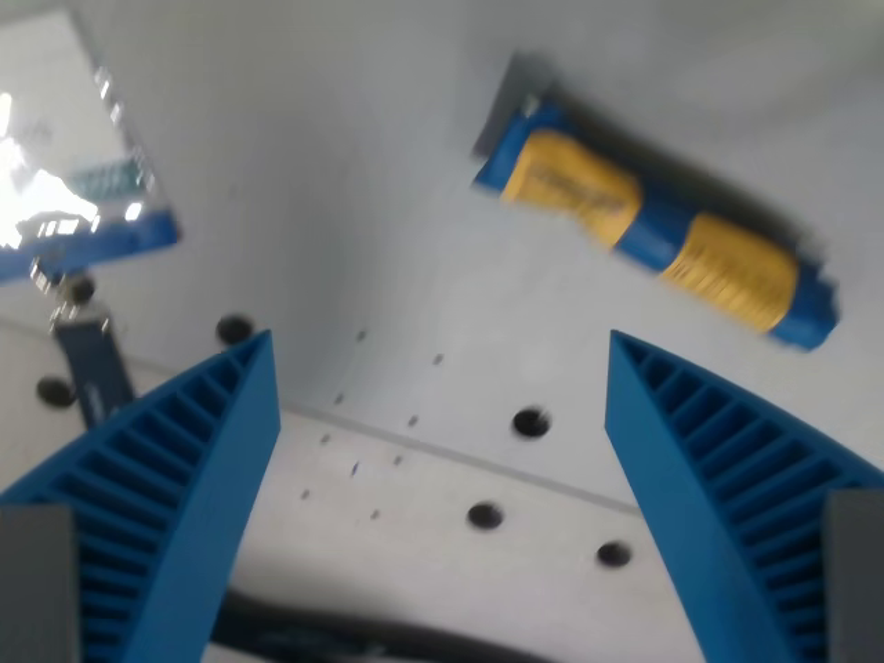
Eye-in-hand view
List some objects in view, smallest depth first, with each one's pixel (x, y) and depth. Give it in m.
blue and yellow tool: [543, 158], 0.302 m
plastic badge holder: [78, 189], 0.341 m

